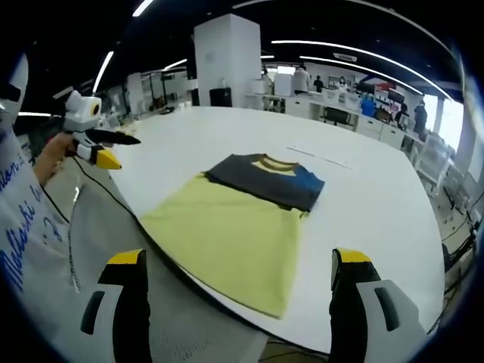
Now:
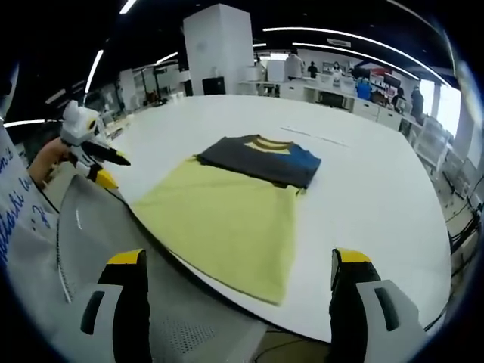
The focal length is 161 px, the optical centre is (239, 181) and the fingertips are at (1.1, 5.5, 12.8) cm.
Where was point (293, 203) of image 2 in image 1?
[296, 225]
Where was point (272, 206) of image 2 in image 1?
[277, 227]
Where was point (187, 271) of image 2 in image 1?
[193, 283]
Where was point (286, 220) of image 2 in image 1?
[290, 241]
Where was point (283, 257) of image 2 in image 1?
[286, 275]
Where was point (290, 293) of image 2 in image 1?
[291, 307]
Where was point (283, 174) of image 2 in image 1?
[289, 196]
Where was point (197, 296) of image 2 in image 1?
[201, 306]
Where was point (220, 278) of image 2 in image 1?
[224, 292]
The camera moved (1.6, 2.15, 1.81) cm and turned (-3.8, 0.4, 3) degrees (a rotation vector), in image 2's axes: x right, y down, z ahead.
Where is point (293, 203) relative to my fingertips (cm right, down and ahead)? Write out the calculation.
In image 1: (296, 225)
Lens distortion: small
Without the rotation = (296, 225) rotated by (3.8, -0.4, -3) degrees = (296, 211)
Disparity in y = 211 − 203 = 8 px, too small to triangulate
Depth ≈ 29.2 cm
Right of the camera ≈ 10.3 cm
Down from the camera ≈ 4.0 cm
From the fingertips = (right, down, depth) − fingertips = (10.3, 4.0, 29.2) − (1.1, 5.5, 12.8) = (9.2, -1.5, 16.4) cm
Between the fingers? no
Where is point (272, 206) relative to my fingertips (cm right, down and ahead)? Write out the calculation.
In image 1: (277, 227)
Lens distortion: small
Without the rotation = (277, 227) rotated by (3.8, -0.4, -3) degrees = (277, 214)
Disparity in y = 214 − 206 = 8 px, too small to triangulate
Depth ≈ 30.4 cm
Right of the camera ≈ 6.5 cm
Down from the camera ≈ 4.7 cm
From the fingertips = (right, down, depth) − fingertips = (6.5, 4.7, 30.4) − (1.1, 5.5, 12.8) = (5.4, -0.8, 17.6) cm
Between the fingers? no
